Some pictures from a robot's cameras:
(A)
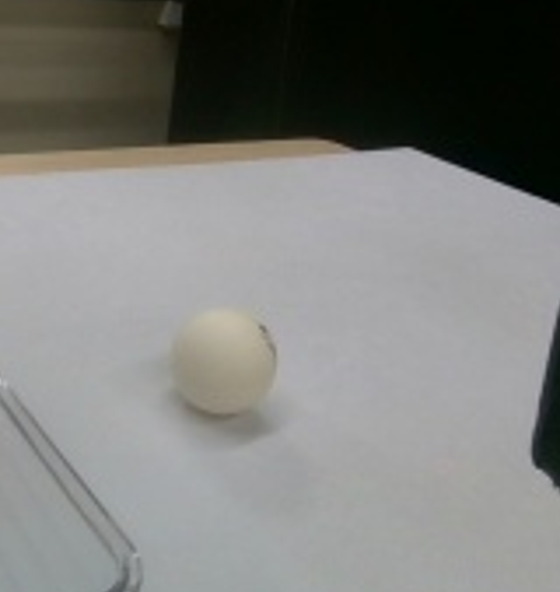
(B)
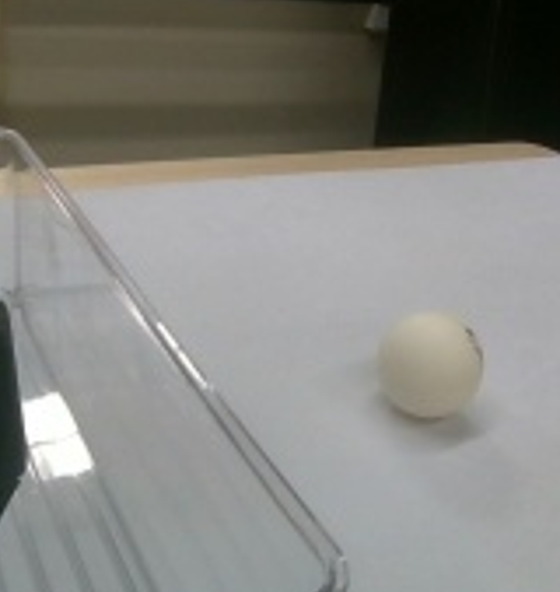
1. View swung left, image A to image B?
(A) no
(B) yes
B
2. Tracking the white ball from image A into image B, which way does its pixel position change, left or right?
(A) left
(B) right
B
